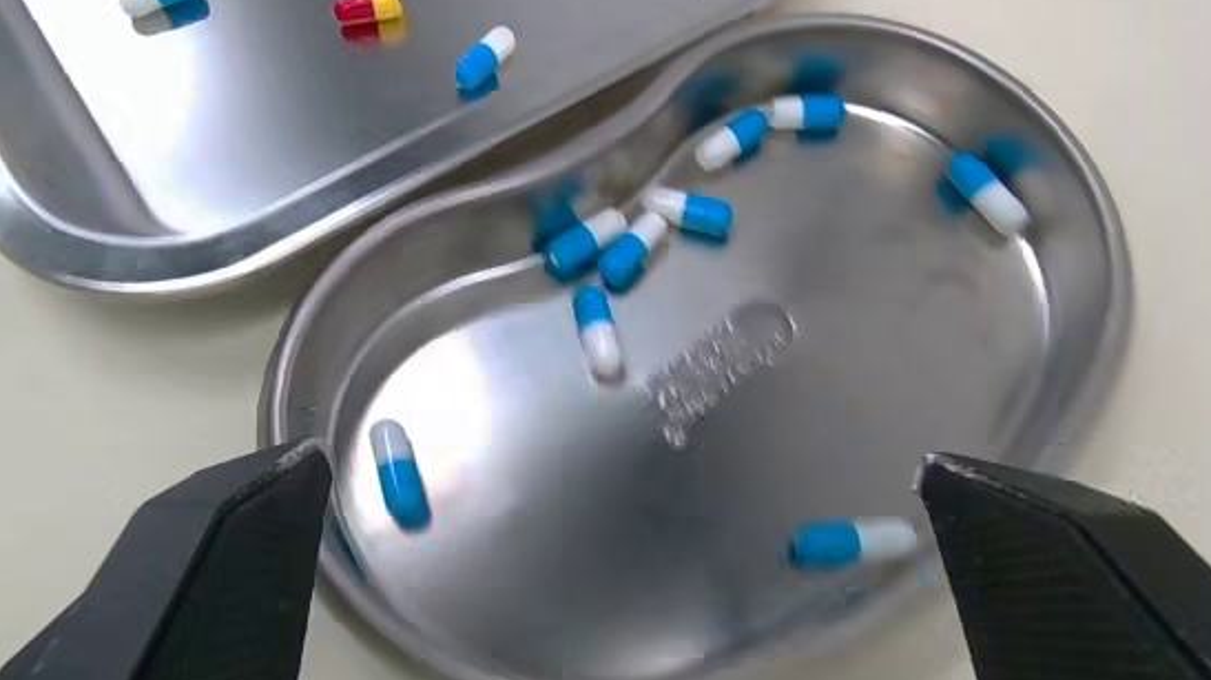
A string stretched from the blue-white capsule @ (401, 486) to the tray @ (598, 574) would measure 4.1 centimeters.
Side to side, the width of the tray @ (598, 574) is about 11.1 centimeters.
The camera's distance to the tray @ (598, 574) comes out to 16.6 centimeters.
